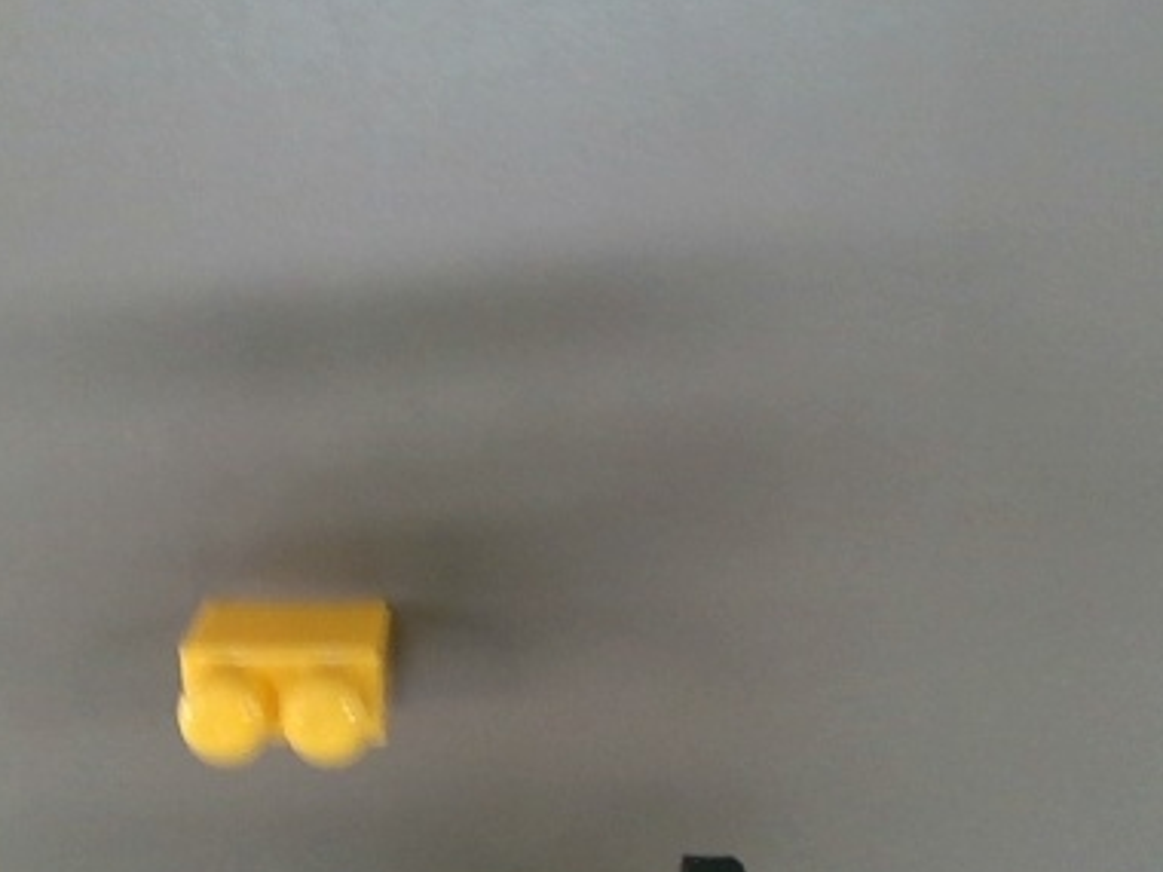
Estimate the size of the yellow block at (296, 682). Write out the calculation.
True size ≈ 6.5 cm
Opposite edges: (179, 682), (390, 682)
Size in pixels = 390 - 179 = 211 px
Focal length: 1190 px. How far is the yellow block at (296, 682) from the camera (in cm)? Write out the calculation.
Depth = focal length * true size / size in pixels = 1190 * 6.5 / 211 = 36.7 cm
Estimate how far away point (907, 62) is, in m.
0.345
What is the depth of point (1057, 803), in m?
0.409
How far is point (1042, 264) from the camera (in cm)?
36.0
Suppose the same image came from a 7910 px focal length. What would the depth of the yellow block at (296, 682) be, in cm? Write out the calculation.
Depth = focal length * true size / size in pixels = 7910 * 6.5 / 211 = 243.7 cm
